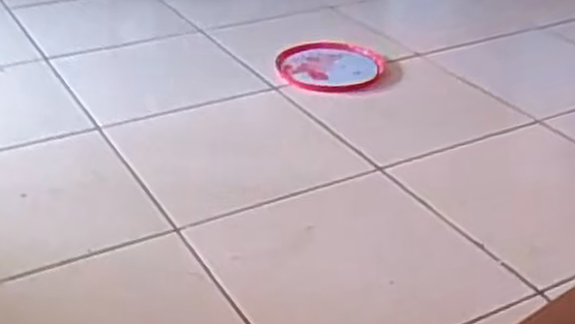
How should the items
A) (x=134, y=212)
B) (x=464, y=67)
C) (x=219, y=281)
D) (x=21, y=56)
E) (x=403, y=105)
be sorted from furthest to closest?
(x=464, y=67), (x=21, y=56), (x=403, y=105), (x=134, y=212), (x=219, y=281)

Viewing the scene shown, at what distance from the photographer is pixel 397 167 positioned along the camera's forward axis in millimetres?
1135

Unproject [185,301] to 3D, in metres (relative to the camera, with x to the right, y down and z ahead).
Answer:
(-0.111, 0.153, 0.862)

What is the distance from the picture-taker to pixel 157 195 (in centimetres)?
104.0

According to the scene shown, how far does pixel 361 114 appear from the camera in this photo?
1.298 meters

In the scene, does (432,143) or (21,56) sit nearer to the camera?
(432,143)

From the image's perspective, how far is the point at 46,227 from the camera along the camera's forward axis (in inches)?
38.24

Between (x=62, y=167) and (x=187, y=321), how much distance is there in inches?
14.88

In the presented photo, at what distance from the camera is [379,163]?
1147mm

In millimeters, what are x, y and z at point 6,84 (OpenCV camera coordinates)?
(-521, -144, 1457)

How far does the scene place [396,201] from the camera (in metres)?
1.069

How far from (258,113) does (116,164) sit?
26.7 cm

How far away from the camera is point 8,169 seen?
3.659 ft

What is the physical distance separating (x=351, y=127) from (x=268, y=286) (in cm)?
42.9

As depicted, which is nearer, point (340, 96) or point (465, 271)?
point (465, 271)

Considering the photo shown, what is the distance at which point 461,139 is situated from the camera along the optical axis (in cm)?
123.0

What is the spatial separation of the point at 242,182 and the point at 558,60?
44.52 inches

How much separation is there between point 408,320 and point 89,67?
89.4 cm

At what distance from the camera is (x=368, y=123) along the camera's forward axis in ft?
4.151

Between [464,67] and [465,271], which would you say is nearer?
[465,271]

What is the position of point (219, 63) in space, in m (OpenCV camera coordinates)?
(-0.134, -0.193, 1.539)

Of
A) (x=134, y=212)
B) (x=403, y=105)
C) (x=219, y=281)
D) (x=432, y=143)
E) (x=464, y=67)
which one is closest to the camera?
(x=219, y=281)

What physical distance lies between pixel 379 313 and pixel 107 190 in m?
0.405
